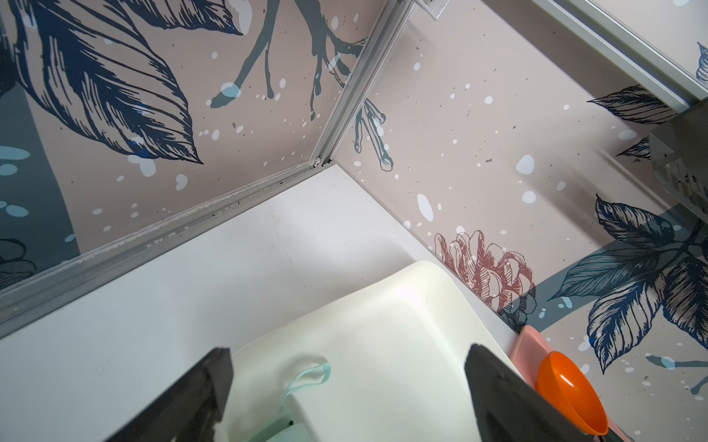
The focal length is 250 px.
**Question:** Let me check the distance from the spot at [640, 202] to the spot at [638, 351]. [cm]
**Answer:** Approx. 30.4 centimeters.

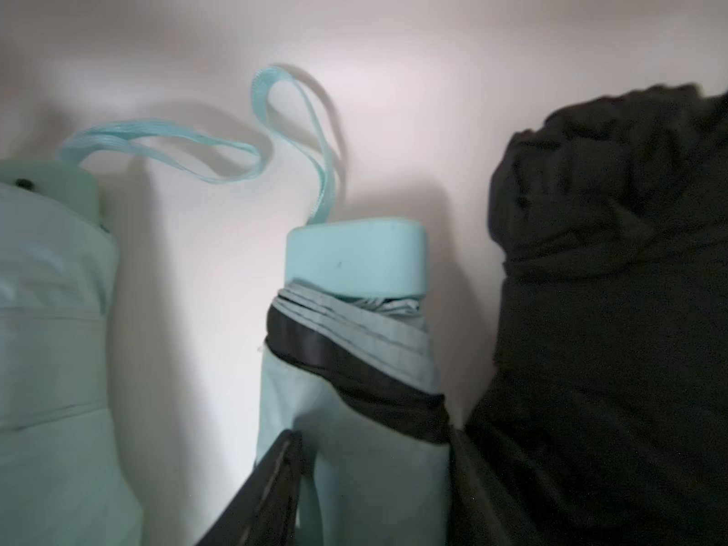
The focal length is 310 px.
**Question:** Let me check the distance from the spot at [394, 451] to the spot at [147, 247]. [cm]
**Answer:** Approx. 12.5 centimeters.

